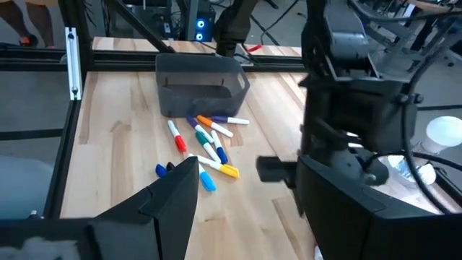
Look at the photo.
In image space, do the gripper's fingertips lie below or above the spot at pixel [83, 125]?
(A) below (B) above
A
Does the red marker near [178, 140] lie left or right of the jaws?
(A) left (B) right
A
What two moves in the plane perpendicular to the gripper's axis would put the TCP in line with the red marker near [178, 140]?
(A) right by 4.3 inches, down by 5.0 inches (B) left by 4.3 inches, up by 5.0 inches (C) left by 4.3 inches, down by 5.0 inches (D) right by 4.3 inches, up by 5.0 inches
C
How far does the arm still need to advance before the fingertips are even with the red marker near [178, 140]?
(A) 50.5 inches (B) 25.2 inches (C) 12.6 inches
C
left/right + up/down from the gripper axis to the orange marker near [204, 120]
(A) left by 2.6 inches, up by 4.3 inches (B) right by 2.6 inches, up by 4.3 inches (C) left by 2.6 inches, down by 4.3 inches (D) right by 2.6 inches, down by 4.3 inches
C
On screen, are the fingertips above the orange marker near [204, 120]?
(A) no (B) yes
A
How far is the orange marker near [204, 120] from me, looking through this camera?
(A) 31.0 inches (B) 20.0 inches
B
